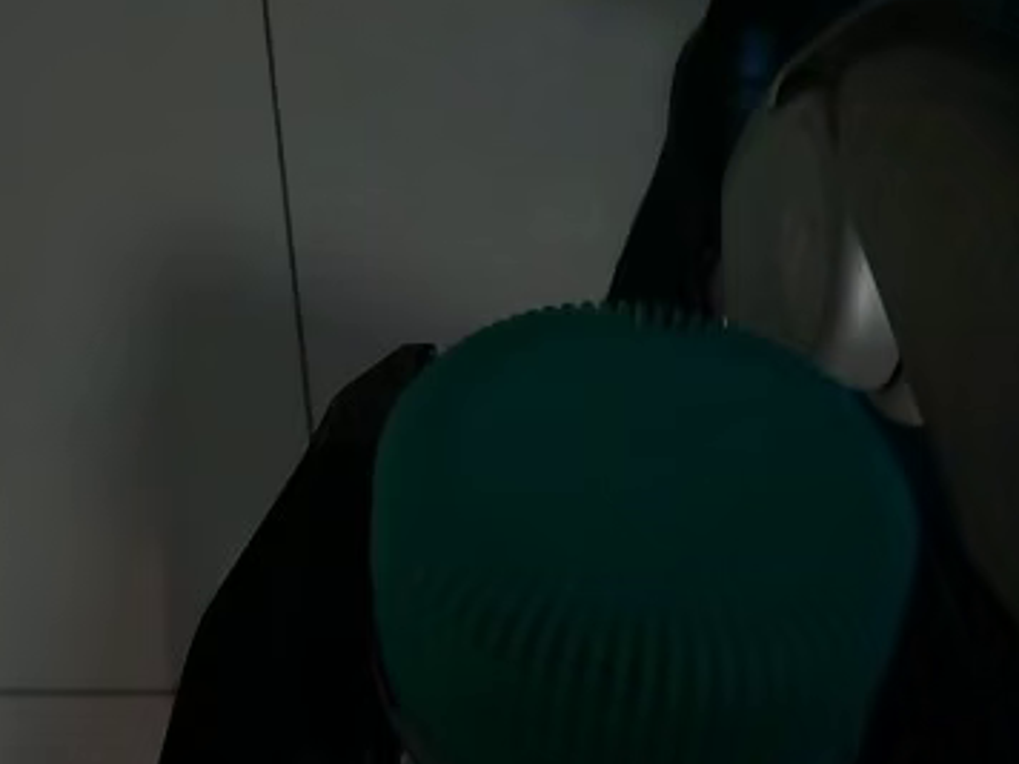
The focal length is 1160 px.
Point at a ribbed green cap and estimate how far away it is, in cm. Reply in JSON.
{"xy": [648, 530], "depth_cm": 6.5}
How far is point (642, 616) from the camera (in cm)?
6.1
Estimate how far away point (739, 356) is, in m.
0.075
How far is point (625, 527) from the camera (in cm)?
6.5
